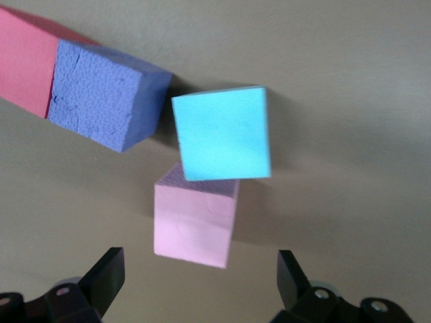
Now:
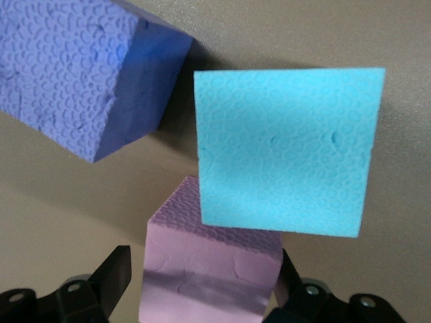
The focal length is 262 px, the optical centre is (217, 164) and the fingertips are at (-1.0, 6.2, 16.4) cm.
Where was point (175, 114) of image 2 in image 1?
[164, 123]
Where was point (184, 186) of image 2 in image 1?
[176, 167]
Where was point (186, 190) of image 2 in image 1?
[177, 169]
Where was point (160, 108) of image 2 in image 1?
[156, 118]
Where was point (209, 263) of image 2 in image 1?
[192, 205]
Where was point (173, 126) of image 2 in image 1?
[163, 131]
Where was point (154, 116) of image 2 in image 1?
[153, 124]
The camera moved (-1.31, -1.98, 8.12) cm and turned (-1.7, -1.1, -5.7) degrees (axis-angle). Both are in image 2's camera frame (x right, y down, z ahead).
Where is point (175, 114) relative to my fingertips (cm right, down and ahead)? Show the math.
In image 1: (164, 123)
Lens distortion: small
Corrected for the turn = (164, 123) rotated by (1.7, 1.1, 5.7) degrees = (174, 110)
Disparity in y = 110 - 114 = -4 px, too small to triangulate
Depth ≈ 15.7 cm
Right of the camera = (x - centre x) * depth / focal length = (175 - 217) * 15.7 / 262 = -2.5 cm
Down from the camera = (y - centre y) * depth / focal length = (114 - 164) * 15.7 / 262 = -3.0 cm
Offset = (right, down, depth) - fingertips = (-2.5, -3.0, 15.7) - (-1.0, 6.2, 16.4) = (-1.5, -9.2, -0.7) cm
Would closing now pinch that exact spot? no
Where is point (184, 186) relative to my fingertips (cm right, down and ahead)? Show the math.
In image 1: (176, 167)
Lens distortion: small
Corrected for the turn = (176, 167) rotated by (1.7, 1.1, 5.7) degrees = (181, 155)
Disparity in y = 155 - 186 = -31 px
Pixels from centre = 155 - 164 = -9 px
Depth = (focal length * move down - pixels from centre * move ahead) / disparity = (262 * (-1.98) - (-9) * 8.12) / (-31) = (-518.76 - (-73.08)) / (-31) = -445.68 / (-31) = 14.4 cm
Right of the camera = (x - centre x) * depth / focal length = (184 - 217) * 14.4 / 262 = -1.8 cm
Down from the camera = (y - centre y) * depth / focal length = (186 - 164) * 14.4 / 262 = 1.2 cm
Offset = (right, down, depth) - fingertips = (-1.8, 1.2, 14.4) - (-1.0, 6.2, 16.4) = (-0.8, -5.0, -2.0) cm
Would closing now pinch that exact spot? no
